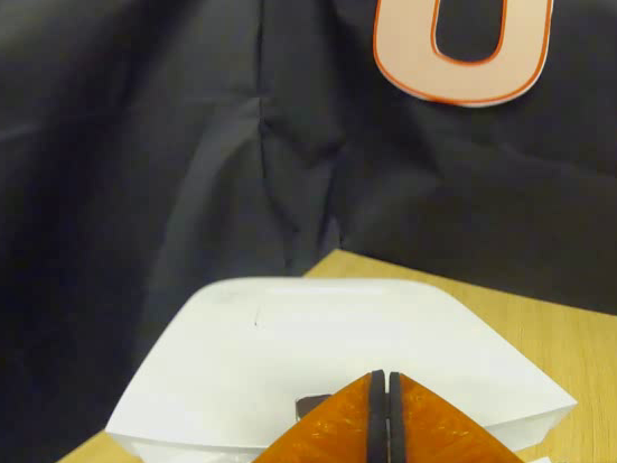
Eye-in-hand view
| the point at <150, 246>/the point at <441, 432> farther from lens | point at <150, 246> |
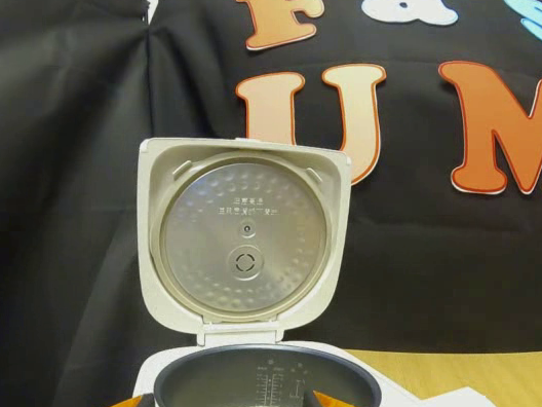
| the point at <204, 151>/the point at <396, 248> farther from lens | point at <396, 248> |
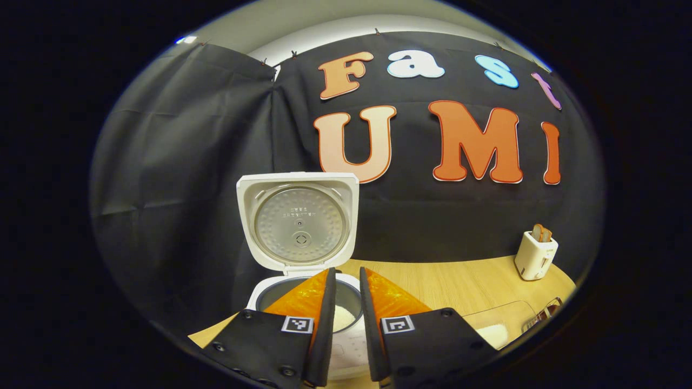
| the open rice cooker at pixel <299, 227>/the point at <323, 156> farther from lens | point at <323, 156> |
